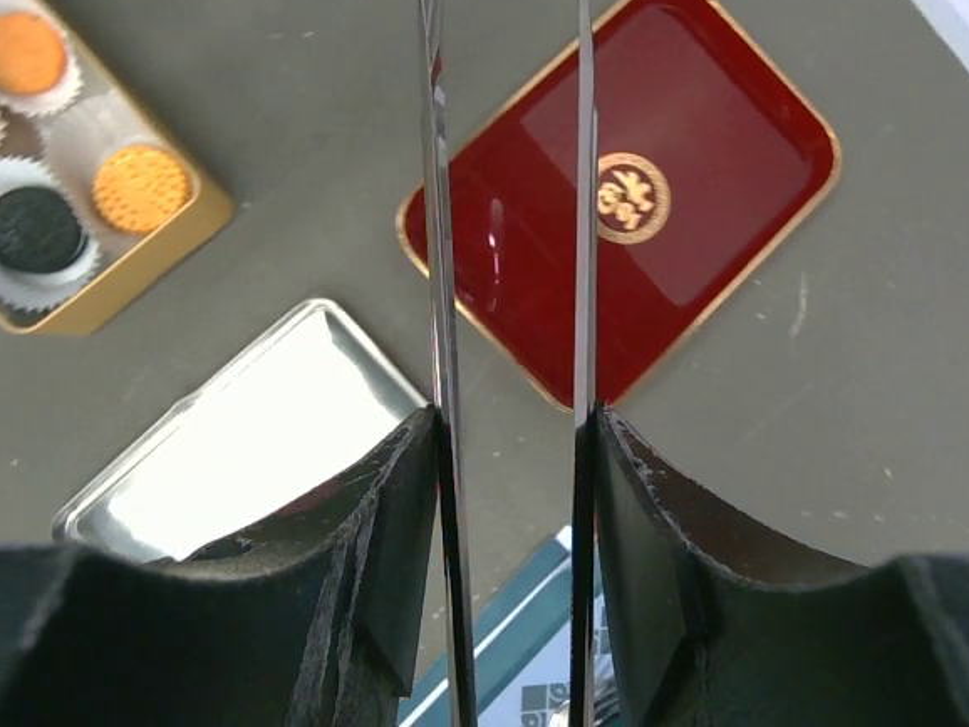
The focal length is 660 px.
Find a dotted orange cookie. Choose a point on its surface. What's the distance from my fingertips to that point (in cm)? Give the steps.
Where the fingertips would meet: pixel (516, 419), depth ≈ 14.9 cm
Dotted orange cookie: pixel (139, 186), depth ≈ 35.0 cm
Ahead = object depth - fingertip depth = 35.0 - 14.9 = 20.1 cm
Right of the fingertips ≈ -20.8 cm
Down from the fingertips ≈ -9.8 cm
Straight-line distance = √(ahead² + right² + down²) = √(20.1² + (-20.8)² + (-9.8)²) = 30.5 cm
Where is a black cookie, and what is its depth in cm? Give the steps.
Pixel: (39, 232)
Edge pixels: (41, 186), (41, 273)
Size in pixels = 273 - 186 = 87 px
Real size ≈ 4.6 cm
Distance = focal length × real size / size in pixels = 660 × 4.6 / 87 = 34.9 cm
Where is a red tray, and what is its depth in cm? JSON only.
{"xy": [721, 158], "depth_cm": 40.8}
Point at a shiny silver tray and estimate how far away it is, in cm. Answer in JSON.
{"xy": [310, 396], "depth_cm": 37.1}
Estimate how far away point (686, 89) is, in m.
0.407
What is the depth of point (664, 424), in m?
0.398
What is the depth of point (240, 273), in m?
0.369
